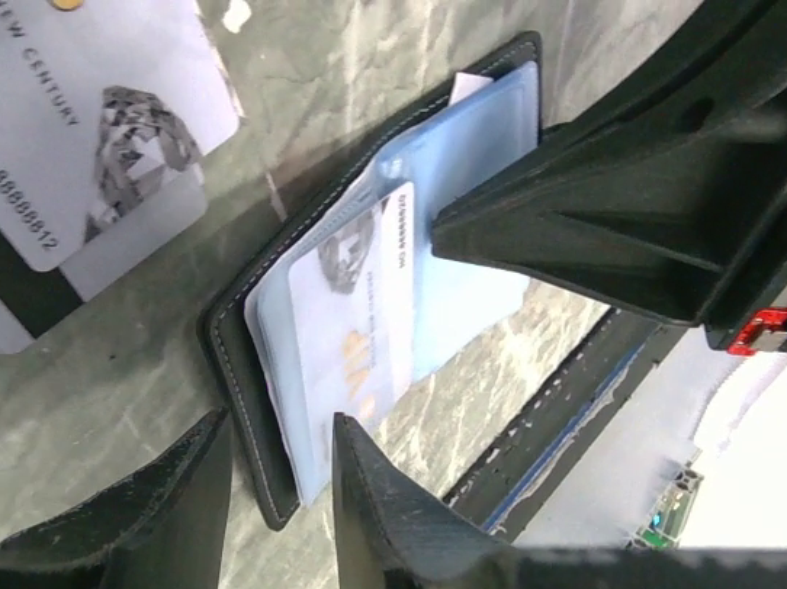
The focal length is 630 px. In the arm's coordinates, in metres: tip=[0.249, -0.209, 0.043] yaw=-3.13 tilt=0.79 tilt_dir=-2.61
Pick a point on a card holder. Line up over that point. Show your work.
Card holder: at (225, 332)
Where the gripper would land: (204, 369)
Offset right in the picture ≈ 0.005 m
Offset up in the picture ≈ 0.012 m
Picture right, in the arm's axes = (cos(yaw), sin(yaw)) = (cos(-3.13), sin(-3.13)) = (-1.000, -0.012)
Picture up, in the arm's axes = (-sin(yaw), cos(yaw)) = (0.012, -1.000)
Move = offset right * picture right + offset up * picture up = 0.005 * (-1.000, -0.012) + 0.012 * (0.012, -1.000) = (-0.005, -0.012) m
Target = tip + move = (0.249, -0.209) + (-0.005, -0.012) = (0.244, -0.221) m
Length of the move = sqrt((-0.005)^2 + (-0.012)^2) = 0.013 m
Lined up to begin with (within 0.02 m)? 0.013 < 0.02, so yes
